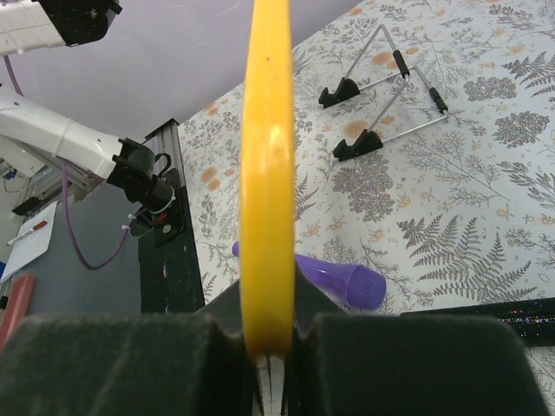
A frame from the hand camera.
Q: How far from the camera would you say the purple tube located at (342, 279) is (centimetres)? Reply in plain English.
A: Close to 38 cm.
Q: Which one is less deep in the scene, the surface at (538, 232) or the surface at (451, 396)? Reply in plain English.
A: The surface at (451, 396), by the look of it.
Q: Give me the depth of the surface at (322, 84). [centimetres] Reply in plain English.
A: The depth is 69 cm.
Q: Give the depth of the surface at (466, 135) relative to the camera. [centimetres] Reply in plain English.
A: I'd estimate 46 cm.
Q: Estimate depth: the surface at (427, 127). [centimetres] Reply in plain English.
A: Approximately 50 cm.
